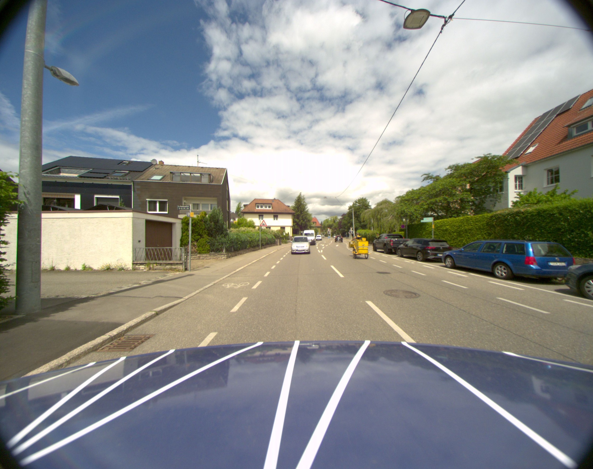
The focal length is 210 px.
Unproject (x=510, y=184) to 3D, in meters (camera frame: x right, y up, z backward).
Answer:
(18.60, 4.58, -18.22)

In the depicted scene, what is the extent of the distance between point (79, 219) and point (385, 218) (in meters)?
29.9

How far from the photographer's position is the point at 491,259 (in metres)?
7.92

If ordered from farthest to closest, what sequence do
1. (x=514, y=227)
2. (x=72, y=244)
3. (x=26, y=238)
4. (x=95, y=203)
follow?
(x=95, y=203) → (x=514, y=227) → (x=72, y=244) → (x=26, y=238)

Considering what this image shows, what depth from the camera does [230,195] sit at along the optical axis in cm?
3086

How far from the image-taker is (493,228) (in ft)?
39.9

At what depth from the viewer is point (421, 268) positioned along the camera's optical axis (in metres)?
10.9

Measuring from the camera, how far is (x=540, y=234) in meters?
9.71

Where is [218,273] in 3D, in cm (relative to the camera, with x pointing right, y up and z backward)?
(-367, -170, -968)

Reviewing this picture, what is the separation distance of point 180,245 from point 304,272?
8314 millimetres

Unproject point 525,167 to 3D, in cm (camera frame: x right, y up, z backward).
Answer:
(1986, 598, -1814)

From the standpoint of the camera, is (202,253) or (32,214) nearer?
(32,214)

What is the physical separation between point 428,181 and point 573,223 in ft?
50.8

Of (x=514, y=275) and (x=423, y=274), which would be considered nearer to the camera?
(x=514, y=275)

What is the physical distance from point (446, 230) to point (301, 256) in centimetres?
1141

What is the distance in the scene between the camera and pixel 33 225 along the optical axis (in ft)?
13.1

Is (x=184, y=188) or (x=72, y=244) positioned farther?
(x=184, y=188)

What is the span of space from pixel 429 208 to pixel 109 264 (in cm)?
2211

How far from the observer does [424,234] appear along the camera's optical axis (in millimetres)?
19328

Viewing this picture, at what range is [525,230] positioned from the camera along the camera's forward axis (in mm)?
10356

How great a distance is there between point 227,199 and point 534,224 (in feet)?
94.9

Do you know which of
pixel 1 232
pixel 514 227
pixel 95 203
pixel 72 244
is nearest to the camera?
pixel 1 232

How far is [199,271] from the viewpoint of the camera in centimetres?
993
